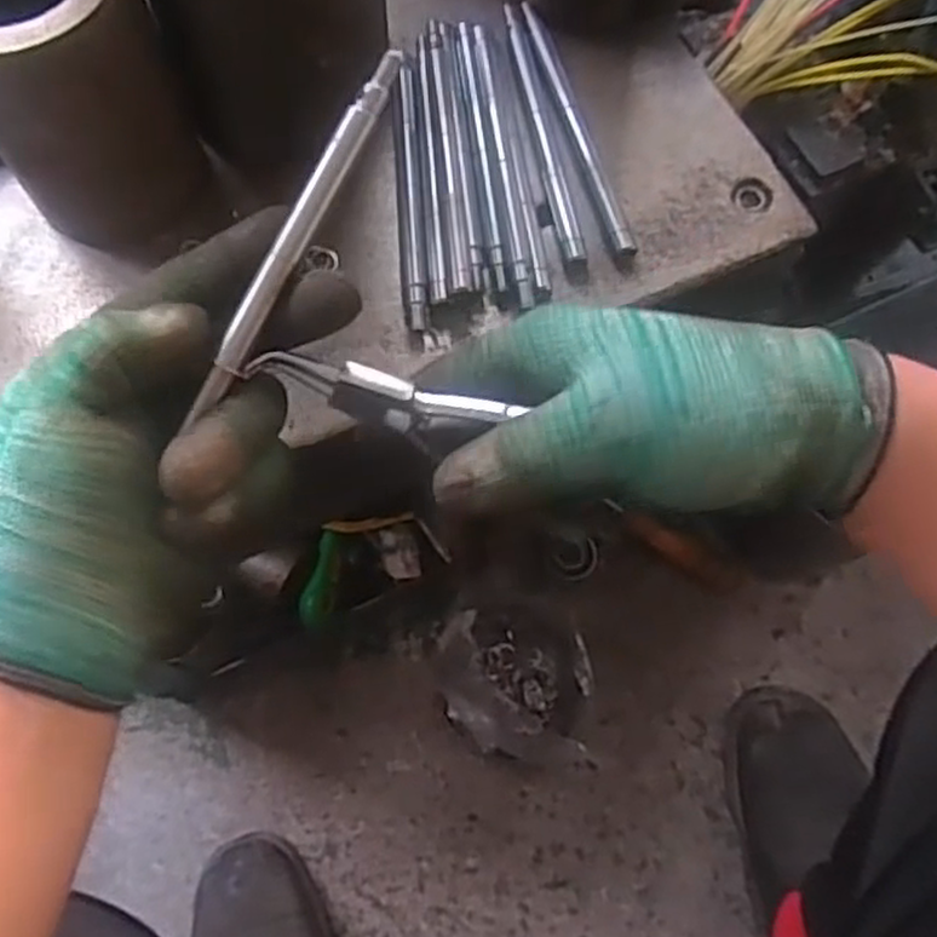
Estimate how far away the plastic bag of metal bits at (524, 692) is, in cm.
73.0
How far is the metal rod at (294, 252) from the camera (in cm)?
29.5
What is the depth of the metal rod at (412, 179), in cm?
44.4
